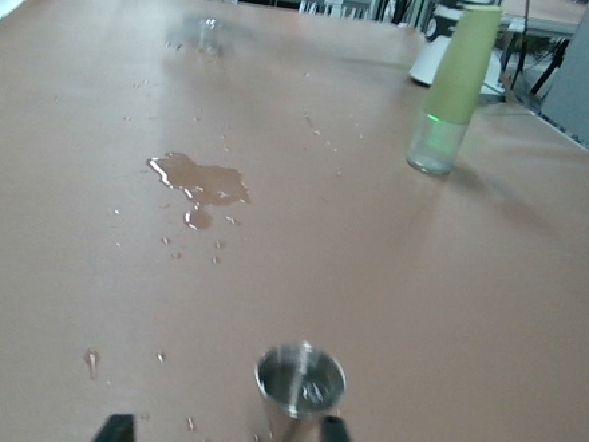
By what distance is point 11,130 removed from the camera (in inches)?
27.73

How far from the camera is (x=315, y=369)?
0.26 m

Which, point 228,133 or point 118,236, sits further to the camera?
point 228,133

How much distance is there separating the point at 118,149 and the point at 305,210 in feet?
0.91

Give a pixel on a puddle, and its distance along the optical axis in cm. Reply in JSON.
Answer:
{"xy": [201, 182], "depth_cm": 67.4}

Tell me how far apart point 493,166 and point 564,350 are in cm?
44.3

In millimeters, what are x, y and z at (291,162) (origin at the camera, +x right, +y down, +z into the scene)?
(-6, -84, 774)

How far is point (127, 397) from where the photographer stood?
373 millimetres

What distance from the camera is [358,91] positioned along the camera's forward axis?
1.13 meters

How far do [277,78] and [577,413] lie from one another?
853mm

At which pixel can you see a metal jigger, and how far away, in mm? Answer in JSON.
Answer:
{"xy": [297, 397], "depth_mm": 248}

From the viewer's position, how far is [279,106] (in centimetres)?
96.8

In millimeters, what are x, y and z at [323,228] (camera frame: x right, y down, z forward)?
(34, 10, 634)

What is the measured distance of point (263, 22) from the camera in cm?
155.1

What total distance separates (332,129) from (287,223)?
0.34 metres

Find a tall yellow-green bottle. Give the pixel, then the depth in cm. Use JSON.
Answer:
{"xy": [449, 89], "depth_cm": 77.6}

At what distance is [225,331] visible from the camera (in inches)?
17.84

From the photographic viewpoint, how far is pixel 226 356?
42.7 centimetres

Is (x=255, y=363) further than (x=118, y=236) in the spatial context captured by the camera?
No

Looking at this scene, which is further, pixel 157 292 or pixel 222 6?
pixel 222 6
